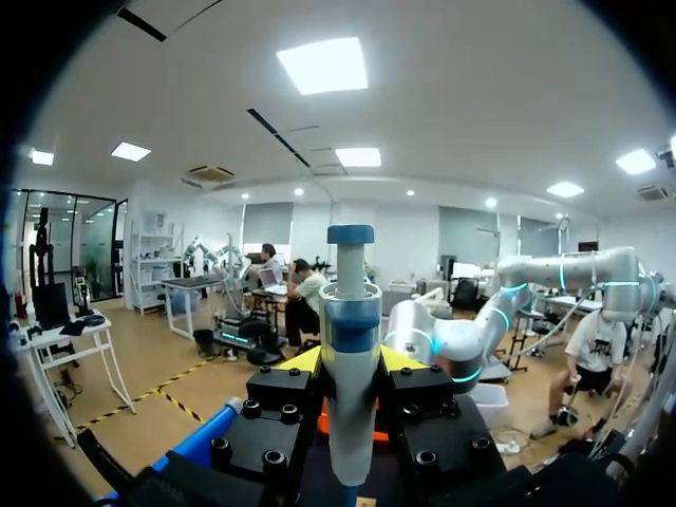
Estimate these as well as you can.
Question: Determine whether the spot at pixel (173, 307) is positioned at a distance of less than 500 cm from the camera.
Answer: Yes.

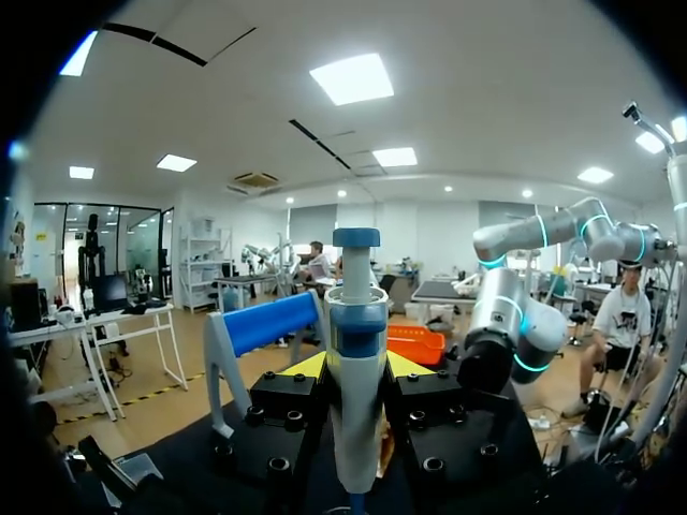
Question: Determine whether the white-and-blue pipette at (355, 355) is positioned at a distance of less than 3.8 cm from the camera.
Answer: No.

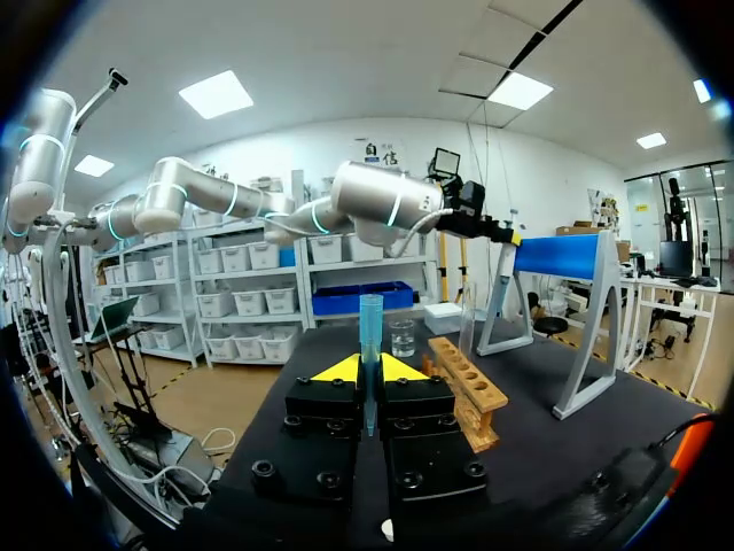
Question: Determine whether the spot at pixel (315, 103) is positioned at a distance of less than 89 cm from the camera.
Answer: No.

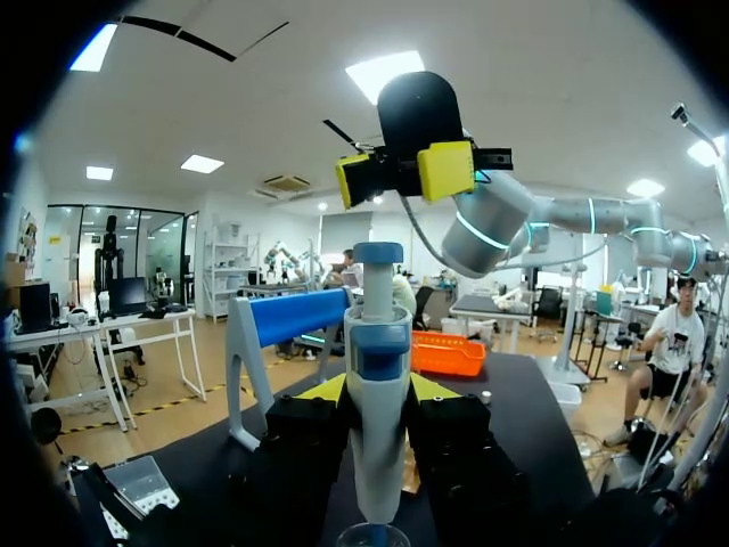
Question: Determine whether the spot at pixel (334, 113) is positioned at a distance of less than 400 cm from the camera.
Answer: Yes.

